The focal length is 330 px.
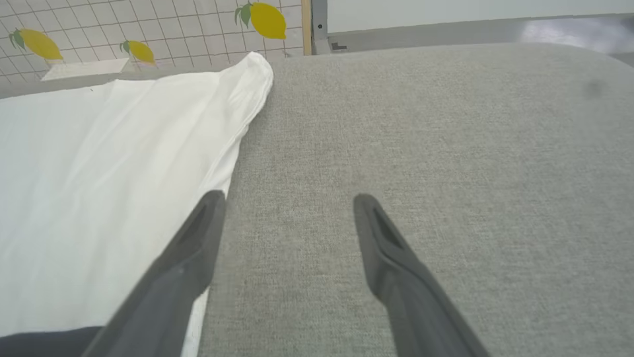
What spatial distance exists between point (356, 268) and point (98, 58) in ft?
2.82

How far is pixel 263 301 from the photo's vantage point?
15.5 cm

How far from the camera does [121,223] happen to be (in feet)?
0.57

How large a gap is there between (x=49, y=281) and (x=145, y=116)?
13.6 centimetres

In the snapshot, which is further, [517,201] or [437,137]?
[437,137]

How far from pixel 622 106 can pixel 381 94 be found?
18.5cm

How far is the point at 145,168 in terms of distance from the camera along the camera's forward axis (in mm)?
204

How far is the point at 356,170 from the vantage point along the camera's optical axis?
0.21 meters

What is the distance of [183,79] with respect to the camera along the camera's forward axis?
10.98 inches

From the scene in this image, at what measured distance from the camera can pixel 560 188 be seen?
20.8 centimetres

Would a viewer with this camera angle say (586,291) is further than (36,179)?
No

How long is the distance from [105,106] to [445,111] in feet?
0.89

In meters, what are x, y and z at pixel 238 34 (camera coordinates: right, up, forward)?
(-0.180, 0.329, 0.717)

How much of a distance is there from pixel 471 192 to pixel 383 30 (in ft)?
2.68

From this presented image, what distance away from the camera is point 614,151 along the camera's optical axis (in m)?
0.23

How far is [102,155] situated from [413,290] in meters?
0.22

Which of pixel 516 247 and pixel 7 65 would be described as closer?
pixel 516 247

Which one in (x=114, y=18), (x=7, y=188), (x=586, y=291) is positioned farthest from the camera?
(x=114, y=18)

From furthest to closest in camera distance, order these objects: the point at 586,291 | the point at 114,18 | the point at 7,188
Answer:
the point at 114,18
the point at 7,188
the point at 586,291

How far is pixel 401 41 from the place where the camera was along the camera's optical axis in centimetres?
92.4

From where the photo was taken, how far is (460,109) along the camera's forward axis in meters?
0.26

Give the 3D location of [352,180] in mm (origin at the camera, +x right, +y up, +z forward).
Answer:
(22, -2, 206)

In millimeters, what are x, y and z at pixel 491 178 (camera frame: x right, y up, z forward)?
(105, 0, 211)
